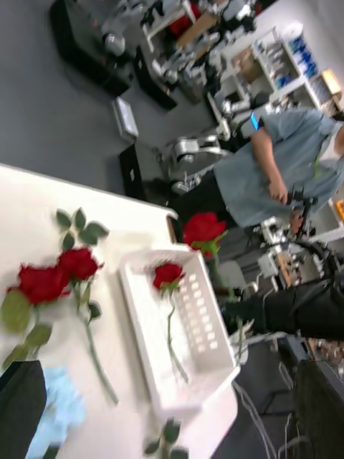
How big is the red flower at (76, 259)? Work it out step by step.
Actual size ≈ 6.4 cm
Endpoints: (68, 250), (90, 276)
Size in pixels = √((90 - 68)² + (276 - 250)²) = 34 px
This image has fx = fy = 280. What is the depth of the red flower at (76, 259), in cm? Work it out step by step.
Distance = focal length · actual size / size in pixels = 280 · 6.4 / 34 = 52.7 cm
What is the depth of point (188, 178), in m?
2.331
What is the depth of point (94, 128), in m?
2.259
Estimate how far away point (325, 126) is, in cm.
123.6
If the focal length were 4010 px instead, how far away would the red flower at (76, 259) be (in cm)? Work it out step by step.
Distance = focal length · actual size / size in pixels = 4010 · 6.4 / 34 = 754.8 cm
